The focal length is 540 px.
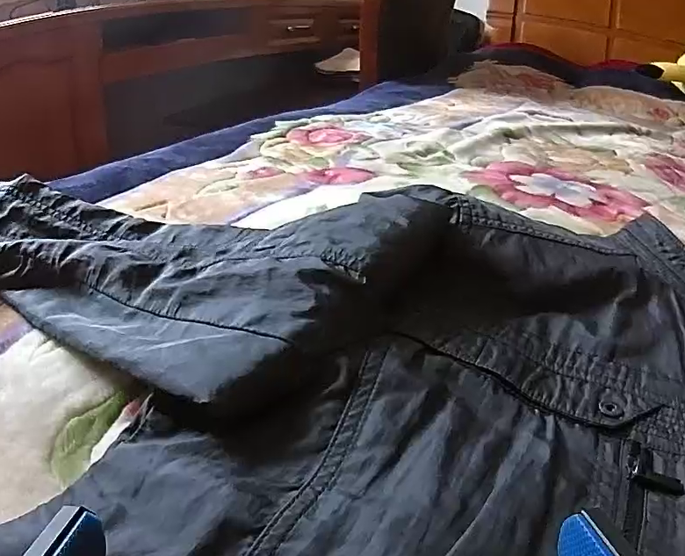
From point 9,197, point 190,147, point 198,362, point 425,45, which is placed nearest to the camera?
point 198,362

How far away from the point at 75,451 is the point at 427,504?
0.153 meters

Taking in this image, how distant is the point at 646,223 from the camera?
38.7 cm

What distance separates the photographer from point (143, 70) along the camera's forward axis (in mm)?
1141

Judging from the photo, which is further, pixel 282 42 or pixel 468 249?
pixel 282 42

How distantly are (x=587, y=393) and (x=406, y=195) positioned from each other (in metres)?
0.165

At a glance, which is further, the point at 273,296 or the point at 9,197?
the point at 9,197

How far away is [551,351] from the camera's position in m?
0.273

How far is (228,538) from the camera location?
0.163 m

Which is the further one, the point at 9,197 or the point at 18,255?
the point at 9,197

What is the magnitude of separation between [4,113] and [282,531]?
3.393 ft

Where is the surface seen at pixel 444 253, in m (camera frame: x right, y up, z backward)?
(0.060, 0.015, -0.317)

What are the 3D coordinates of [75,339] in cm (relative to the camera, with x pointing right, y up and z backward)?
(-14.5, -3.0, -27.0)

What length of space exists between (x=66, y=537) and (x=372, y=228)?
0.776ft

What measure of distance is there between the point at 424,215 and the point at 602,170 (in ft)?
1.461

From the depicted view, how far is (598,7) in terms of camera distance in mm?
1397

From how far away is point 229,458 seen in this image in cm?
19.9

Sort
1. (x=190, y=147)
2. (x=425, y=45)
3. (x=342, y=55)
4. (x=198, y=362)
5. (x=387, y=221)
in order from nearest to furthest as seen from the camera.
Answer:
(x=198, y=362) → (x=387, y=221) → (x=190, y=147) → (x=425, y=45) → (x=342, y=55)

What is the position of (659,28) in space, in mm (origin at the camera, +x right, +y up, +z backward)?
(938, 788, -1306)

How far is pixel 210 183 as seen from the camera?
0.534 metres

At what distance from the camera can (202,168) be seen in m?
0.582

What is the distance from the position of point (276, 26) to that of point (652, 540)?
5.173ft

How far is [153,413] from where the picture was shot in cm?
22.3
